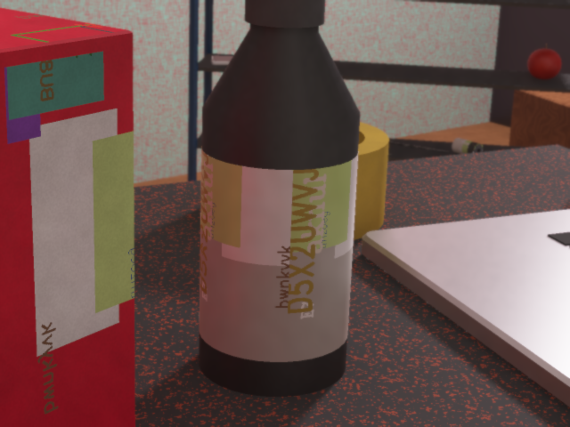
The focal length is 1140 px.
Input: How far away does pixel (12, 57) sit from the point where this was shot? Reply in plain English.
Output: Somewhere near 12in.
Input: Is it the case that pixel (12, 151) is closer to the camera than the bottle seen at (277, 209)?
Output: Yes.
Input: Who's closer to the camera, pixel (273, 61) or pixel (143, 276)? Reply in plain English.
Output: Pixel (273, 61) sits closer.
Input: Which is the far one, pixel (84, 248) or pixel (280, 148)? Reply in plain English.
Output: Pixel (280, 148) is deeper.
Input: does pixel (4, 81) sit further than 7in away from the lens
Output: Yes.
